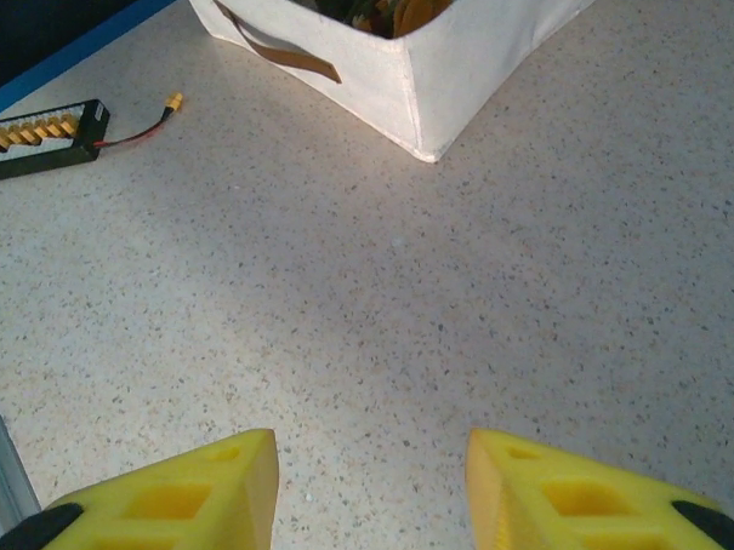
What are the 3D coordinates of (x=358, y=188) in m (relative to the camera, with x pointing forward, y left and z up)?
(0.372, 0.007, 0.068)

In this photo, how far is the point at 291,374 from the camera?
30.4cm

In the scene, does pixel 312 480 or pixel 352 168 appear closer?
pixel 312 480

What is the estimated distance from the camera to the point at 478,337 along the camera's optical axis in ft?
0.969

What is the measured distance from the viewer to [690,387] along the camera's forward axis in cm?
26.0

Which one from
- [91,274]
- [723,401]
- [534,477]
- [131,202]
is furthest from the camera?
[131,202]

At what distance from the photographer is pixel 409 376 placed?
290 millimetres

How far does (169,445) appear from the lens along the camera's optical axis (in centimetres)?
29.4

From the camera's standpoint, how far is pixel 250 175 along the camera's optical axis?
15.77 inches

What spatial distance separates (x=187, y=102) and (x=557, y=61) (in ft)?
1.135

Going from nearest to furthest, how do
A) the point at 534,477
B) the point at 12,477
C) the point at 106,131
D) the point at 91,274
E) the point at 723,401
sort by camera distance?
the point at 534,477
the point at 723,401
the point at 12,477
the point at 91,274
the point at 106,131

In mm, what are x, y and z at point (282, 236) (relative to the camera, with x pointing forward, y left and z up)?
(361, 64, 29)

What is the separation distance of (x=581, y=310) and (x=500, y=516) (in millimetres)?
248

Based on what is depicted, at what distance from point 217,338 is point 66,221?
20.4 cm

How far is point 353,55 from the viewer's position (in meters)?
0.320

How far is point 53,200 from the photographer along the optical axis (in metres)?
0.429

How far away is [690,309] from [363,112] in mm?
273

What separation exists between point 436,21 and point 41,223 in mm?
371

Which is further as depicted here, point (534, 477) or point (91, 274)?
point (91, 274)

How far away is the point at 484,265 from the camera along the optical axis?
31.9cm

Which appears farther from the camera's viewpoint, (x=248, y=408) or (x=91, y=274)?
(x=91, y=274)

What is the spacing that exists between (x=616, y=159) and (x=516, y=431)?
21.3cm

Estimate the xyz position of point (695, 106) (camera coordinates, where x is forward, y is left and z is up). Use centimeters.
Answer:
(35.5, -24.7, 12.7)
